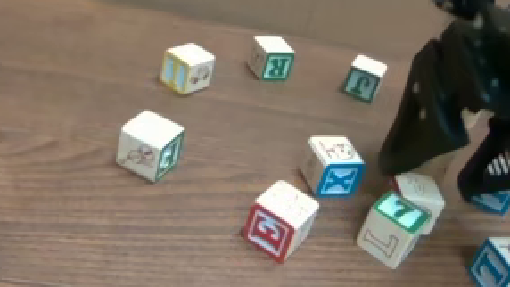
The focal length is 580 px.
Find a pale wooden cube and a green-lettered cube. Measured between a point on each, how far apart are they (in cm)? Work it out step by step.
Pale wooden cube: pixel (284, 211), depth ≈ 33.2 cm
Green-lettered cube: pixel (271, 57), depth ≈ 51.3 cm
Offset in the image plane ≈ 10.2 cm
Depth offset = 51.3 − 33.2 = 18.1 cm
Distance = √(offset in the image plane² + depth offset²) = √(10.2² + 18.1²) = 20.8 cm
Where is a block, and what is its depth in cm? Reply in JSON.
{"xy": [509, 270], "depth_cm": 33.8}
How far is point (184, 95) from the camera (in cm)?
47.5
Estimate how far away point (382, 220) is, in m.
0.353
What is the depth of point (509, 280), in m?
0.336
